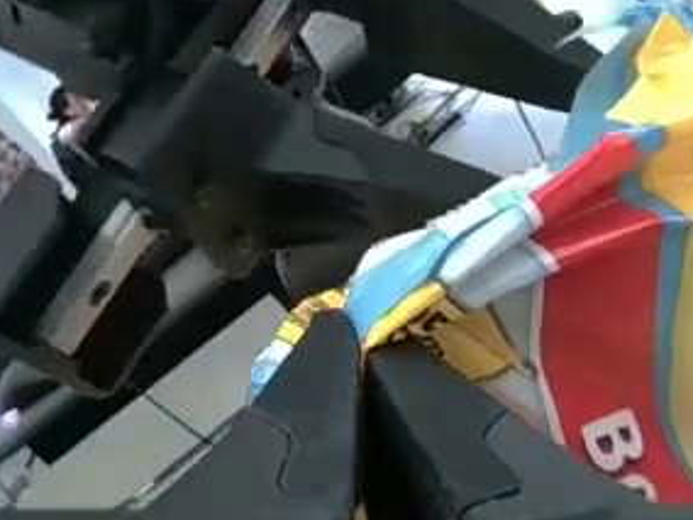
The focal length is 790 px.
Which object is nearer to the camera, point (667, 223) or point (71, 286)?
point (667, 223)

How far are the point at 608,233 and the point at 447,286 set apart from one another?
0.072 feet

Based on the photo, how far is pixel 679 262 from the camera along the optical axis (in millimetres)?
103

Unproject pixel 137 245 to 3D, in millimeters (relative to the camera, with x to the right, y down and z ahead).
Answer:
(-49, -3, 184)

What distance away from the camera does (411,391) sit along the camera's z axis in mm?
82

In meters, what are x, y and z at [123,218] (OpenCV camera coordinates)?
(-0.051, -0.009, 0.176)

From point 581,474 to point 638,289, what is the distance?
0.044 metres

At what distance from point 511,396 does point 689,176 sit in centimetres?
3.6

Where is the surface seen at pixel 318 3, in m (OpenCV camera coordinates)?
(-0.008, -0.067, 0.202)

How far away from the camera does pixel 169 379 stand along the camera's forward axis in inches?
31.77

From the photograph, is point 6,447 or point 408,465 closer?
point 408,465

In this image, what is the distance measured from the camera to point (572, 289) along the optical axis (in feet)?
0.333

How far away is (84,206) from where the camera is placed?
0.566 feet

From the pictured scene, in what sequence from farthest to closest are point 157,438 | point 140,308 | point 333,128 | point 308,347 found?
point 157,438, point 140,308, point 333,128, point 308,347

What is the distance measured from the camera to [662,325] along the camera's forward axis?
10.4 centimetres

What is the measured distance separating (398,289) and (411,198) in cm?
6.9

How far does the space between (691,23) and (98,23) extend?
126mm

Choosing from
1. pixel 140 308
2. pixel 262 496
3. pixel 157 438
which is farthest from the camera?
pixel 157 438

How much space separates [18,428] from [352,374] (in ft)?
2.636

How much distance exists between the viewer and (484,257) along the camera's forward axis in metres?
0.098

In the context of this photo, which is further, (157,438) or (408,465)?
(157,438)

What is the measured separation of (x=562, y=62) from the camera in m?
0.168

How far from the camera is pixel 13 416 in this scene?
2.663 ft
